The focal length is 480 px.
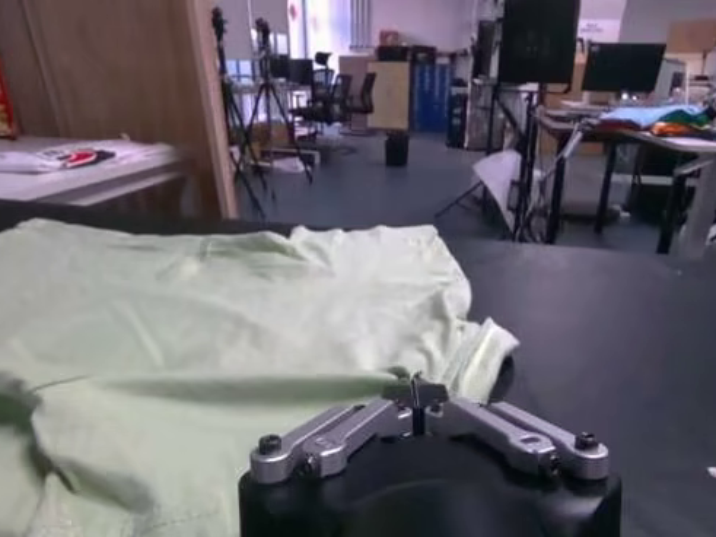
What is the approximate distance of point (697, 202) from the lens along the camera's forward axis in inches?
54.72

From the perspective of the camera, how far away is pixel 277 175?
16.023ft

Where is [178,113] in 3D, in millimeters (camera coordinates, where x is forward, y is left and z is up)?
(1492, 540, 469)

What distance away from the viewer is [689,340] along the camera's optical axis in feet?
1.095

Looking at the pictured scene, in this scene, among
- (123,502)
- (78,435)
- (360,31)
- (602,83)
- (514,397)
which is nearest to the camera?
(123,502)

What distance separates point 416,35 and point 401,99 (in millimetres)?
987

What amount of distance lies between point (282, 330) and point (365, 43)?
7.584 metres

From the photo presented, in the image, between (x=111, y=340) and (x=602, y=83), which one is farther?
(x=602, y=83)

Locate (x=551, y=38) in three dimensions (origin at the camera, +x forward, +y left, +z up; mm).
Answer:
(1888, -783, 925)

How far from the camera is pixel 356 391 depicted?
0.272 meters

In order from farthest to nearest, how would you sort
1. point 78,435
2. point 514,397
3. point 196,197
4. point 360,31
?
point 360,31
point 196,197
point 514,397
point 78,435

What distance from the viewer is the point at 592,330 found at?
35.0 cm

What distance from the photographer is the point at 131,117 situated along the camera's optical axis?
4.935ft

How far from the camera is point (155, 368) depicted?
31.4 cm

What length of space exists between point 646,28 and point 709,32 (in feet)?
2.406

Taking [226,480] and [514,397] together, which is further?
[514,397]

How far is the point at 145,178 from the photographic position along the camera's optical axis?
3.552 feet

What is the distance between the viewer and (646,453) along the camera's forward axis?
236mm

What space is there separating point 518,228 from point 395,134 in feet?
11.469

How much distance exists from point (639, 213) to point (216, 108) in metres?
3.486

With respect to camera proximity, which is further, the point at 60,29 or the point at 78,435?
the point at 60,29

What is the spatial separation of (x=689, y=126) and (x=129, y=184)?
61.66 inches

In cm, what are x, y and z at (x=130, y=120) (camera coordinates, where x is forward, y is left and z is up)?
(150.8, 69.0, 45.0)
